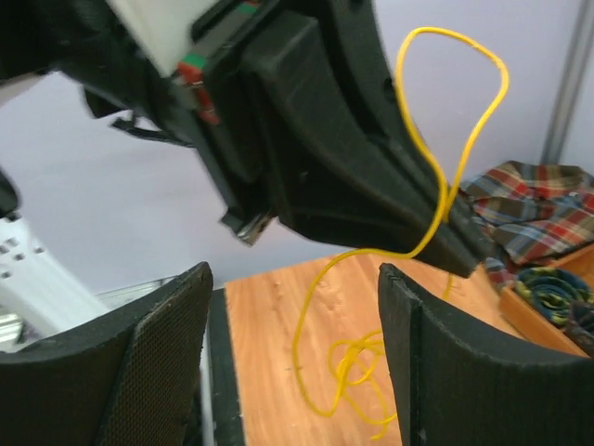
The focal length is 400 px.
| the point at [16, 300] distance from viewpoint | 36.6 cm |
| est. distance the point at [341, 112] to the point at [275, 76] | 2.9 cm |
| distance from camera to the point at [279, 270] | 73.9 cm |
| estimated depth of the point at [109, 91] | 17.1 cm |
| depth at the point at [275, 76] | 10.2 cm |
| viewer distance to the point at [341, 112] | 12.3 cm |
